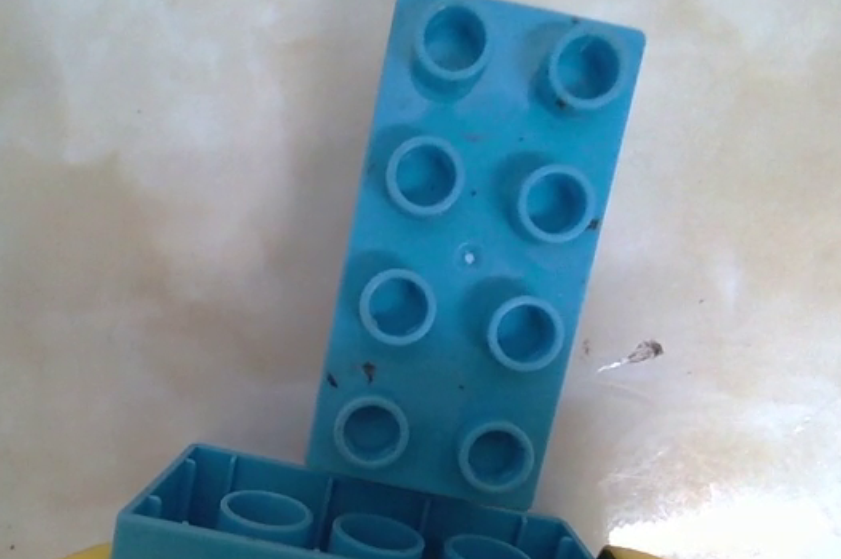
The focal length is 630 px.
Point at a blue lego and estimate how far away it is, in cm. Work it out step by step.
Position in the image: (504, 98)
Opposite edges: (421, 489), (523, 7)
Size in the image = sqrt((523 - 421)^2 + (489 - 7)^2) = 493 px
True size ≈ 6.2 cm
Depth = focal length * true size / size in the image = 630 * 6.2 / 493 = 7.9 cm
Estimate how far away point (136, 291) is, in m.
0.10
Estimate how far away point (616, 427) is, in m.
0.10
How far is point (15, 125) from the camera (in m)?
0.10
